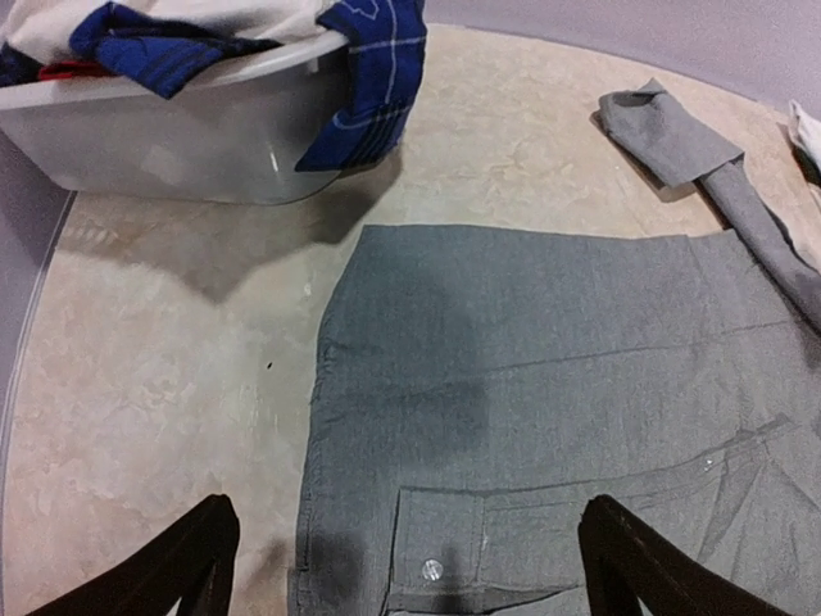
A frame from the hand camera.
Given that the grey cloth near 511,375 won't move, must the fabric near 155,51 go left or right to reach it? Right.
Would you say my fingertips are to the right of the plaid near 386,31? (yes/no) Yes.
Advancing 20 cm: do the gripper fingertips pass the grey cloth near 511,375? (yes/no) Yes.
Does pushing the gripper 11 cm ahead make its fingertips undershoot the plaid near 386,31? (yes/no) Yes.
The grey cloth near 511,375 stays where it is. Does the fabric near 155,51 need to move up or down in the image to get there? Down.
Depth relative to the camera, the fabric near 155,51 vs the grey cloth near 511,375: closer or farther? Closer.
